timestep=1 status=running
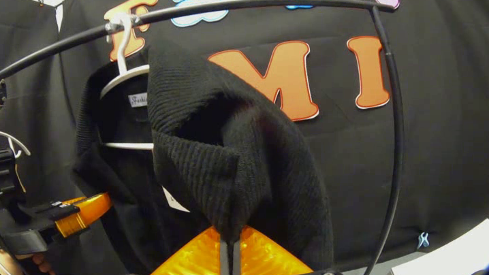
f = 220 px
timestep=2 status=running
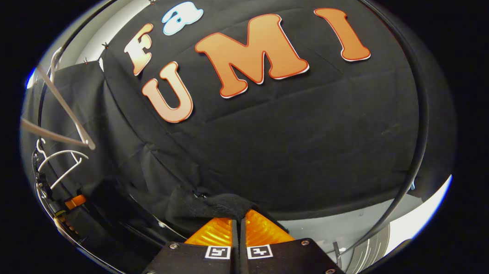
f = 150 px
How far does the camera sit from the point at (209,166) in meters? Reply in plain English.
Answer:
Around 0.835 m.
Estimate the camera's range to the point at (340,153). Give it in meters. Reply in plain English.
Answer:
Roughly 0.588 m from the viewpoint.
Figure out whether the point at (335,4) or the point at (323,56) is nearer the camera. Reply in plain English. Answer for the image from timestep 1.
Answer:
The point at (335,4).
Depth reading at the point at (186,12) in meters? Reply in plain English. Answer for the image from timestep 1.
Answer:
The depth is 0.241 m.
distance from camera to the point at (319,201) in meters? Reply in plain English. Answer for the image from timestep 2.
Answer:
I'd estimate 0.805 m.
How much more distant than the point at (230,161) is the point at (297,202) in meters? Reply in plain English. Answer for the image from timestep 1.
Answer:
0.025 m farther.
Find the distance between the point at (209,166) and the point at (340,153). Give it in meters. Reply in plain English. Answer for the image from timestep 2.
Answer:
Somewhere around 0.717 m.
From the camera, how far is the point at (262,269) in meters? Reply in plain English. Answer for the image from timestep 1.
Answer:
Around 0.087 m.
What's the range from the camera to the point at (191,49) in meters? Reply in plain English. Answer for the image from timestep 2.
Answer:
Looks like 0.523 m.
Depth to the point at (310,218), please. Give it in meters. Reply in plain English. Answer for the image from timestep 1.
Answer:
Estimated at 0.145 m.
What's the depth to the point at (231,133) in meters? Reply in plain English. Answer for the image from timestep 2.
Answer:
Estimated at 0.680 m.
